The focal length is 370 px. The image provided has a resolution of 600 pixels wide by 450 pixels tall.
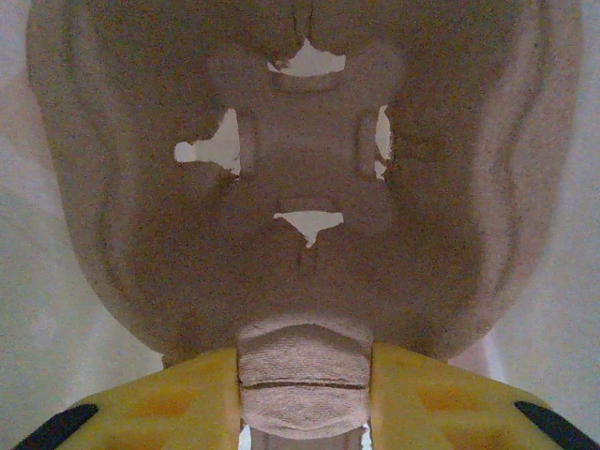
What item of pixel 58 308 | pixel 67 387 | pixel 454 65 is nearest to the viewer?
pixel 454 65

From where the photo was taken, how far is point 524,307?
0.792 ft

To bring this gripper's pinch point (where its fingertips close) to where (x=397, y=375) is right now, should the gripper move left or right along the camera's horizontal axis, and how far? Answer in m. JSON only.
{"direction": "right", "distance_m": 0.019}

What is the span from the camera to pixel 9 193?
208 millimetres

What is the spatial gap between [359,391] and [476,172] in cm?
5.7

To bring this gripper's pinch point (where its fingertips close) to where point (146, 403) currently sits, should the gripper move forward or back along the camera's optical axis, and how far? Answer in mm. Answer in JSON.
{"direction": "back", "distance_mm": 25}

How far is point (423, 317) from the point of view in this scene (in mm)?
88

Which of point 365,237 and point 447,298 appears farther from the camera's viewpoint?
point 365,237

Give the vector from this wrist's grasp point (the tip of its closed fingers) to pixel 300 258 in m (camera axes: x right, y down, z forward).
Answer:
(-0.001, -0.026, 0.009)

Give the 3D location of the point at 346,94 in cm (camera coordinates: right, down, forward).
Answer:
(1.3, -3.9, 10.7)

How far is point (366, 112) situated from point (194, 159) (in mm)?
51

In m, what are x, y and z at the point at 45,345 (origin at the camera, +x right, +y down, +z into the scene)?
(-0.176, 0.082, 0.249)

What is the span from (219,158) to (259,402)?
6.8 centimetres

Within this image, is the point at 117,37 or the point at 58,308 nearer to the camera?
the point at 117,37

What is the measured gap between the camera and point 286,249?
10.5 centimetres

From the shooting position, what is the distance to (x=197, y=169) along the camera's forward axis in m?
0.100

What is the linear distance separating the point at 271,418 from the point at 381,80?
0.094m

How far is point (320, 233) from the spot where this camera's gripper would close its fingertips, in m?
0.038

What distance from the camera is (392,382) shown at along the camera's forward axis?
71 mm

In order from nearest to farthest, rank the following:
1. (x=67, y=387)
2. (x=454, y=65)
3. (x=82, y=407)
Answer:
(x=82, y=407)
(x=454, y=65)
(x=67, y=387)

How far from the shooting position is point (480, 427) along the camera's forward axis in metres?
0.058

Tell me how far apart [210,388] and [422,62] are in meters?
0.090

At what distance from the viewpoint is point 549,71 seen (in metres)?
0.069

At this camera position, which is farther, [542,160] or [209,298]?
[209,298]

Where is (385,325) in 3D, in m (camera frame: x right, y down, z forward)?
(0.021, 0.025, 0.089)

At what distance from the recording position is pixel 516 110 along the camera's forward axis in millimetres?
72

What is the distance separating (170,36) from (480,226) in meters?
0.082
